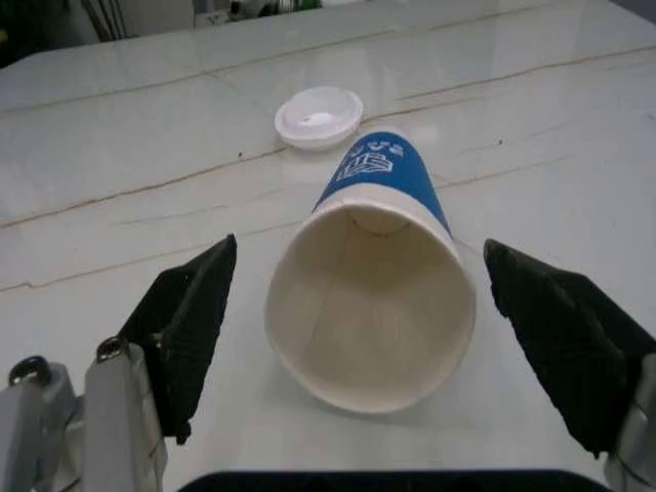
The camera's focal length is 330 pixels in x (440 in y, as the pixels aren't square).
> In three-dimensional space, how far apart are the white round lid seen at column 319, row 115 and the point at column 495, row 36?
approx 28.0 cm
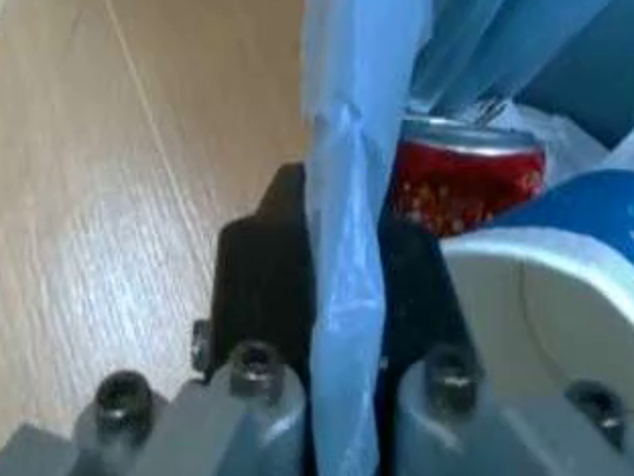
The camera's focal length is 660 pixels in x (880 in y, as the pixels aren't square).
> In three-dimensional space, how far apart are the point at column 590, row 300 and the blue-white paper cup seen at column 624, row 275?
approx 0.8 cm
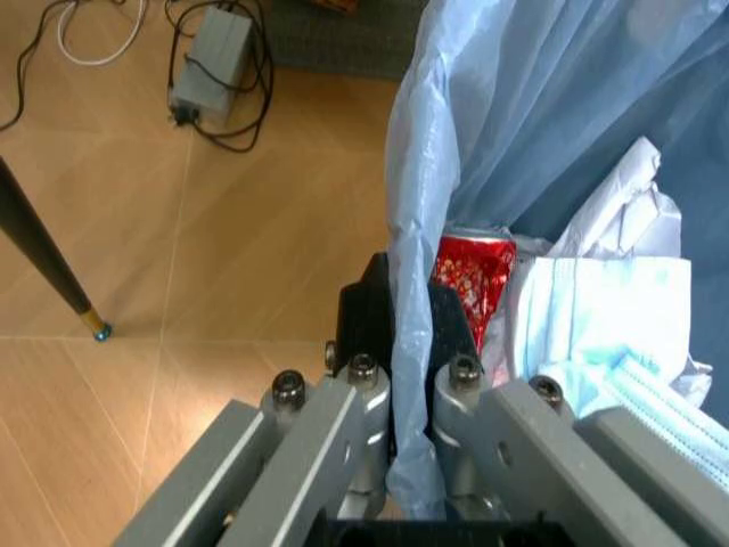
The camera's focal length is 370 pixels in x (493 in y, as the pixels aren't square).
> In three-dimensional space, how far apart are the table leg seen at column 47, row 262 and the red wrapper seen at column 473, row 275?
approx 66.6 cm
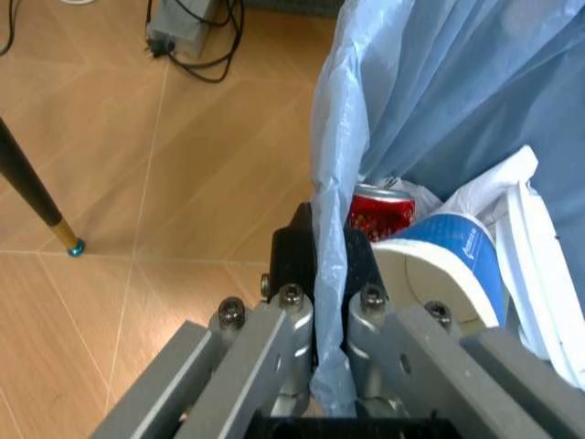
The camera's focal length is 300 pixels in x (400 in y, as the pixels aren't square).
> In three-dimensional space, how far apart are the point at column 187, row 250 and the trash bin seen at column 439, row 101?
approx 58.7 cm
